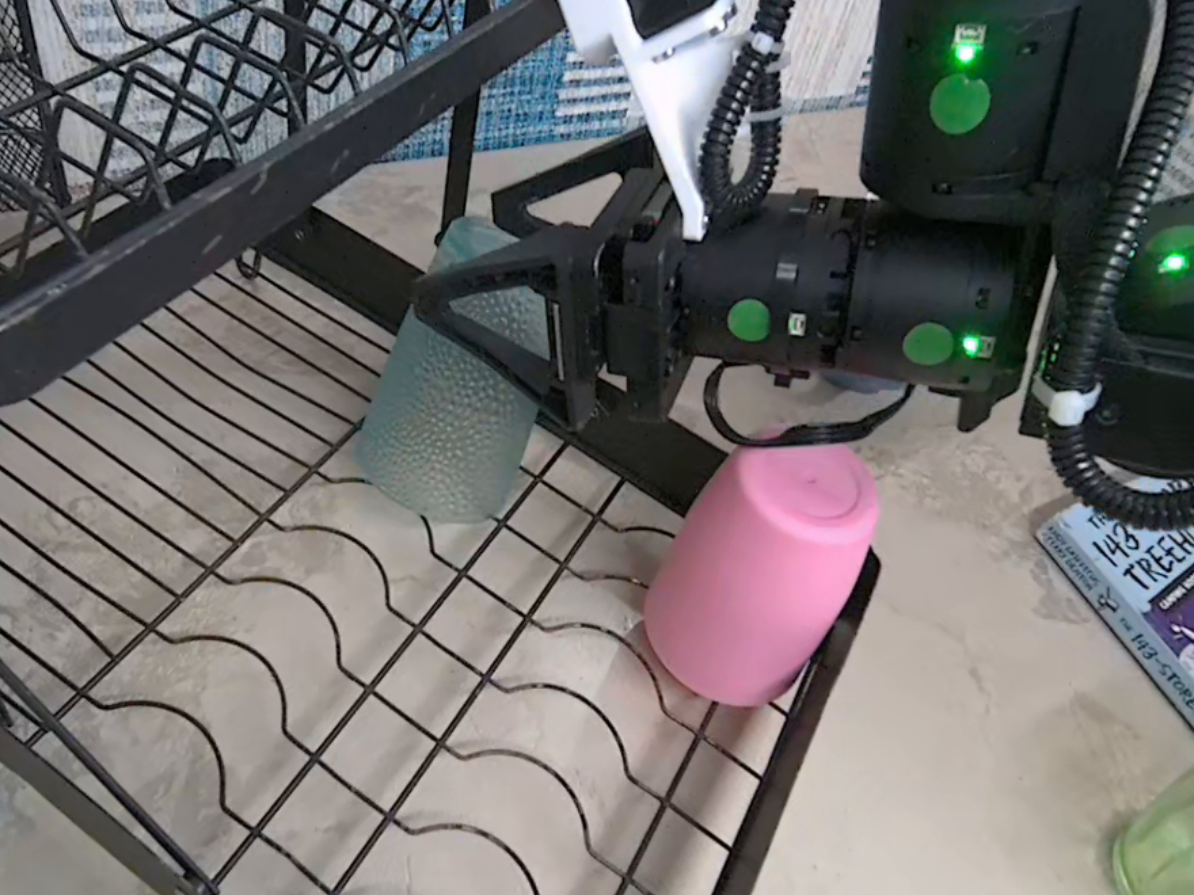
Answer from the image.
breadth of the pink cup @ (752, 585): 6.9 centimeters.
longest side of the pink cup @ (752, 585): 11.5 centimeters.
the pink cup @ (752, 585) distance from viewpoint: 35.7 centimeters.
